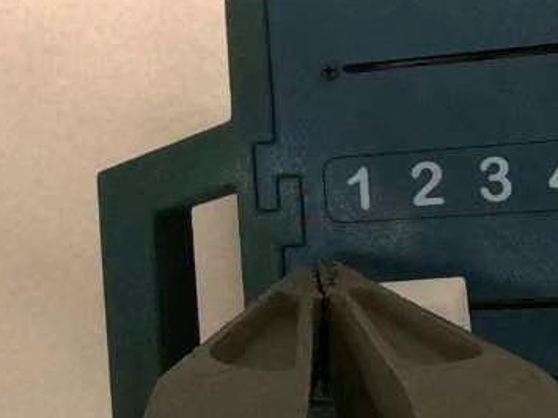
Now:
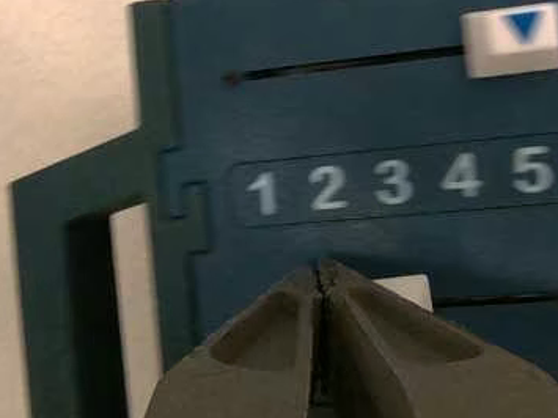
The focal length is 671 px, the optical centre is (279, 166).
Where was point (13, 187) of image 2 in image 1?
[100, 177]
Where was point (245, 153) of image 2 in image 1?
[343, 147]
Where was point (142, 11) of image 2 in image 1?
[236, 3]
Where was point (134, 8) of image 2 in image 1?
[228, 0]
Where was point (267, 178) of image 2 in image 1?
[365, 172]
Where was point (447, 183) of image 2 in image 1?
[553, 181]
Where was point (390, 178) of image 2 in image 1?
[494, 175]
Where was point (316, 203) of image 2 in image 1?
[417, 199]
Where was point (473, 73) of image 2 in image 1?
out of view
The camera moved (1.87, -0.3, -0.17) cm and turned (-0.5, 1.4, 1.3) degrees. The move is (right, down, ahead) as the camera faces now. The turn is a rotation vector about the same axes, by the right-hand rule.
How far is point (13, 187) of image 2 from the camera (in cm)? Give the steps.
Same point in image 1: (100, 177)
Lens distortion: small
Without the rotation = (100, 177) rotated by (0.5, -1.4, -1.3) degrees = (83, 175)
Parallax in x = 83 - 13 = 70 px
Pixels from centre = 83 - 279 = -196 px
Depth = (focal length × move right - pixels from centre × move ahead) / parallax = (671 × 1.87 - (-196) × (-0.17)) / 70 = (1254.77 - 33.32) / 70 = 1221.45 / 70 = 17.4 cm
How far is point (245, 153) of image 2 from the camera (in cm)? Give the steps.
Same point in image 1: (343, 147)
Lens distortion: small
Without the rotation = (343, 147) rotated by (0.5, -1.4, -1.3) degrees = (326, 140)
Parallax in x = 326 - 245 = 81 px
Pixels from centre = 326 - 279 = 47 px
Depth = (focal length × move right - pixels from centre × move ahead) / parallax = (671 × 1.87 - 47 × (-0.17)) / 81 = (1254.77 - (-7.99)) / 81 = 1262.76 / 81 = 15.6 cm
